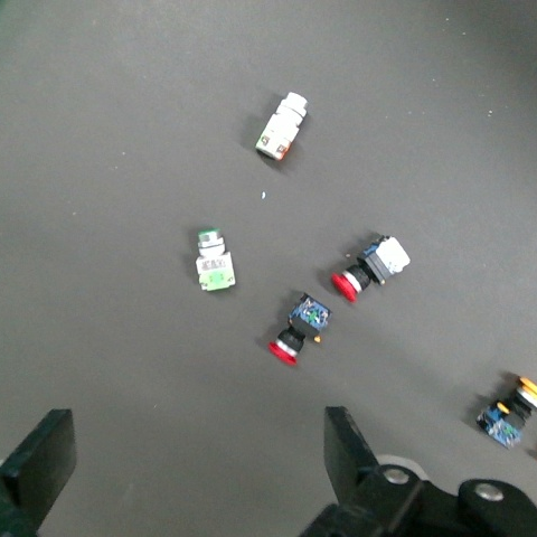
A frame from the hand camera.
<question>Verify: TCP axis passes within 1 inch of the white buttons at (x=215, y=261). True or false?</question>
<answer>false</answer>
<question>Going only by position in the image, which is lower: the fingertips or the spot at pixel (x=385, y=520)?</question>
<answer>the spot at pixel (x=385, y=520)</answer>
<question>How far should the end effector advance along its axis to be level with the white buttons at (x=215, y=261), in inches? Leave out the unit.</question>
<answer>11.8</answer>
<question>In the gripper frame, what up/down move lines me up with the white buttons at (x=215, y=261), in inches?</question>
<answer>up 1.9</answer>
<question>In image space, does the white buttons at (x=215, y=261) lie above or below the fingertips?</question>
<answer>above</answer>
